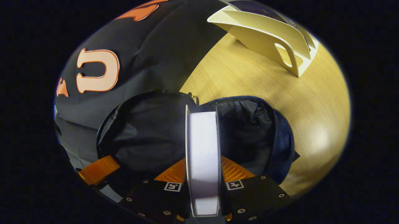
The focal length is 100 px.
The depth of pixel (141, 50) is 0.272 m.
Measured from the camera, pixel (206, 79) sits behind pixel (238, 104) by 0.196 m.
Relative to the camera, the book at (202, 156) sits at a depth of 0.111 m.
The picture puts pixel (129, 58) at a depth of 0.273 m.
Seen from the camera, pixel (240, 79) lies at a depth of 0.294 m.
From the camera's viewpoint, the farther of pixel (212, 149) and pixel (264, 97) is pixel (264, 97).
